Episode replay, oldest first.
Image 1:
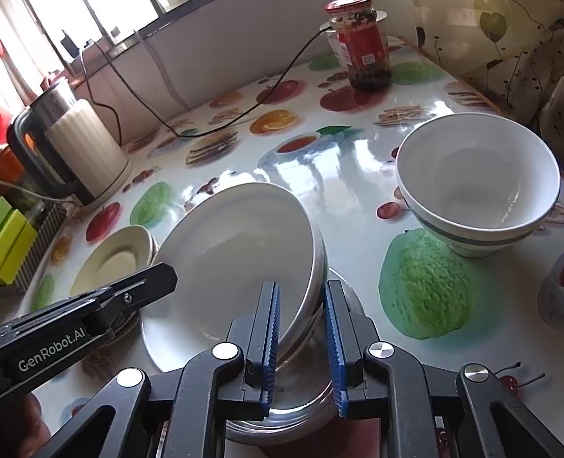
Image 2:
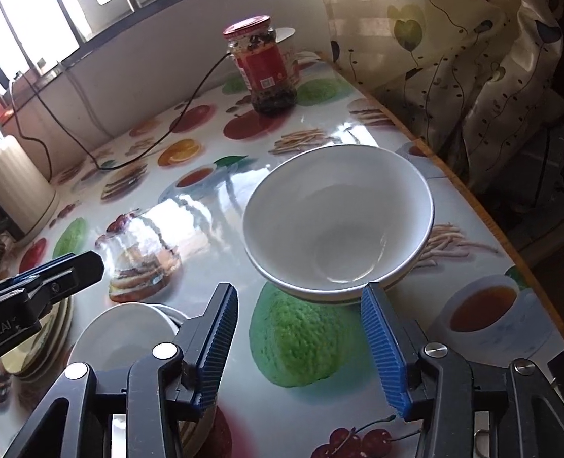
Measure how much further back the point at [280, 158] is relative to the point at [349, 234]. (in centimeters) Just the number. 13.5
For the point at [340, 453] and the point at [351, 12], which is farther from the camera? point at [351, 12]
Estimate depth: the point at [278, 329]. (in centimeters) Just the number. 21.7
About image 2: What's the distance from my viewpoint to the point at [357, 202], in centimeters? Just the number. 20.6
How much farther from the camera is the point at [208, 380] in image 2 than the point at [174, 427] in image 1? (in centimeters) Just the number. 2.5
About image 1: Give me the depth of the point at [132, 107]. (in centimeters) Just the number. 63.7
